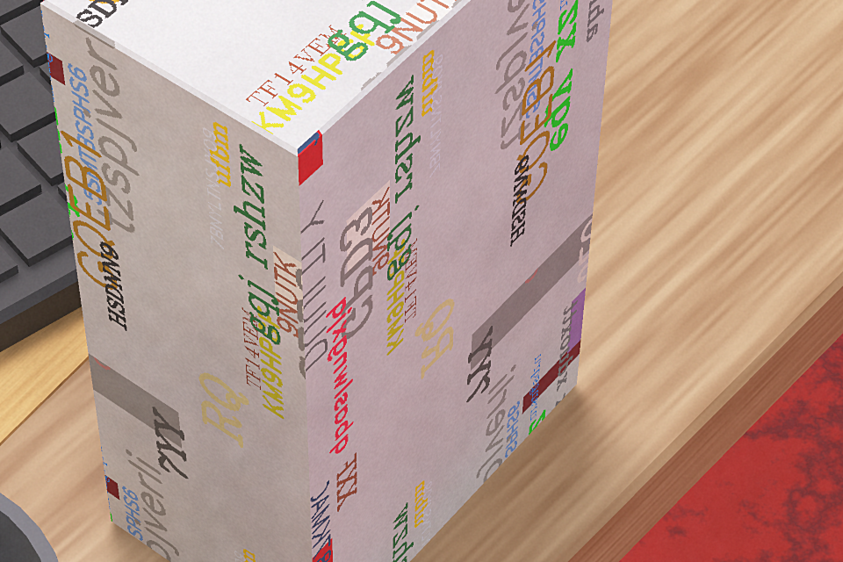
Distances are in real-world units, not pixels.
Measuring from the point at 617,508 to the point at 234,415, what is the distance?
121 millimetres

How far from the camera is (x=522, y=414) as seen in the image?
2.054 ft

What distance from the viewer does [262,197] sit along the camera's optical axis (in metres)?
0.483

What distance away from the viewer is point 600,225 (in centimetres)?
68.2

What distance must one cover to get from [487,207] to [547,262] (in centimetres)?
4.7

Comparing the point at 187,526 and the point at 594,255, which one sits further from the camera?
the point at 594,255

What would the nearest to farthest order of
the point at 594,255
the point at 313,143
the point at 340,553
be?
the point at 313,143
the point at 340,553
the point at 594,255

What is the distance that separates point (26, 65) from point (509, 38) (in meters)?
0.217

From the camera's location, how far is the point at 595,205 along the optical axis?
0.686 meters

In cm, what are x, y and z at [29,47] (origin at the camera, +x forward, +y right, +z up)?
(69.5, -10.3, 6.1)

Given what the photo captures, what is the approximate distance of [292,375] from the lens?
51.8cm

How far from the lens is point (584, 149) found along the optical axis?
576 mm

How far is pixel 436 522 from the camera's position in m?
0.615

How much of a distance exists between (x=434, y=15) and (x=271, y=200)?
4.6 centimetres

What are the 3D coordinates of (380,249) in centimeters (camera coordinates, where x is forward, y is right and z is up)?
(51.5, -0.8, 0.6)

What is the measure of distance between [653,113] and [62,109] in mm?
237

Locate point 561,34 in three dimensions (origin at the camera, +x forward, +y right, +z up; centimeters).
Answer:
(53.5, 2.8, 5.0)

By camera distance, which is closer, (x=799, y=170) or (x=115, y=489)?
(x=115, y=489)

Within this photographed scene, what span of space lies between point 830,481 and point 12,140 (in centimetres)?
90.0

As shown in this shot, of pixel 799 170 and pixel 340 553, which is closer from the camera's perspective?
pixel 340 553

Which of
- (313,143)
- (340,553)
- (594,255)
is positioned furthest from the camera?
(594,255)

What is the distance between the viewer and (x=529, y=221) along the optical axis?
1.871 feet

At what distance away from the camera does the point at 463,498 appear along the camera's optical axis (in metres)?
0.622
